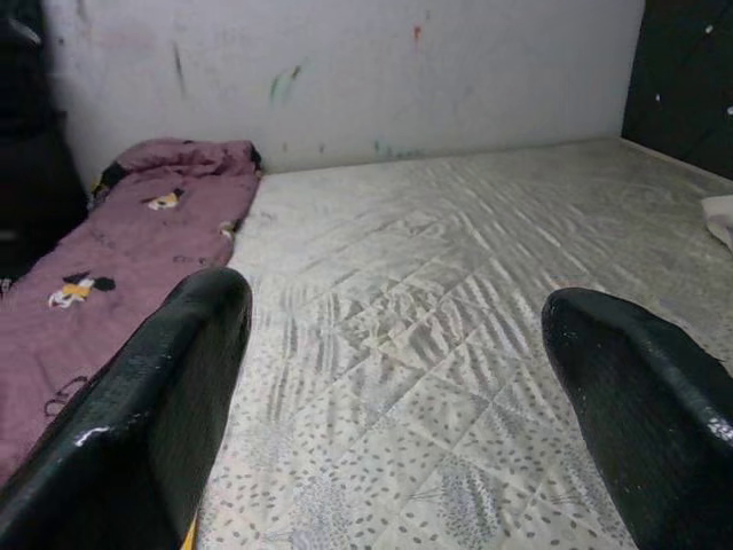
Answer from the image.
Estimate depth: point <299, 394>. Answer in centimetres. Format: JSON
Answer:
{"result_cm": 63.9}
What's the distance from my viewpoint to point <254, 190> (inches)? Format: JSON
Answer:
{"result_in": 53.9}
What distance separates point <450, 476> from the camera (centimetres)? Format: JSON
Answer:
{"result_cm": 50.8}
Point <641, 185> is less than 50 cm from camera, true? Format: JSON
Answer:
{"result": false}
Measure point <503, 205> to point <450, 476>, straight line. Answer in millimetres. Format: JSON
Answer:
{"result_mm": 800}
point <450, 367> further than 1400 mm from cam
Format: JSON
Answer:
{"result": false}
